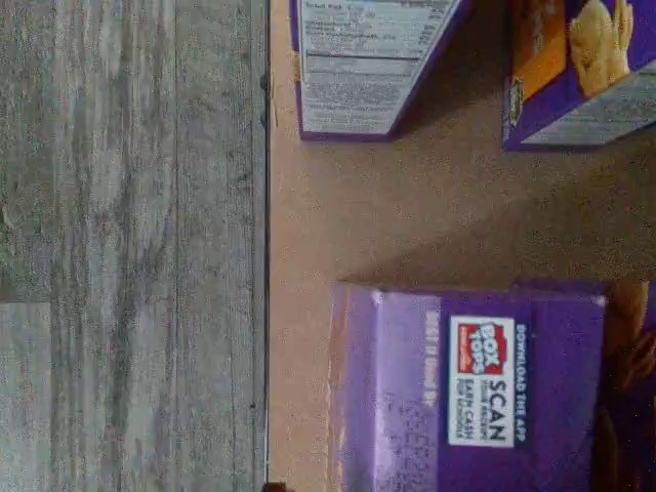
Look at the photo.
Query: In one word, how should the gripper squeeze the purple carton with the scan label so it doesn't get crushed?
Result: Gently
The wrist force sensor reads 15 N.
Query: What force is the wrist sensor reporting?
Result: The wrist sensor is reporting 15 N.
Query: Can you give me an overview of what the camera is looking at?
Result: Several cartons with purple printing are on or against a flat brown surface. Beside that surface is a grey area with a wood-grain look. Some of the cartons run past the edge of the picture.
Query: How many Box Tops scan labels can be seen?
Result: Just one
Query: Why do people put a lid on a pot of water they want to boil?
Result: The lid keeps heat in, so the water boils sooner.
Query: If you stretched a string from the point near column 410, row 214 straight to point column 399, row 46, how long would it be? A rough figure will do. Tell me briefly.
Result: roughly 15cm
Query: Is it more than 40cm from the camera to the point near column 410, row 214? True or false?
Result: false
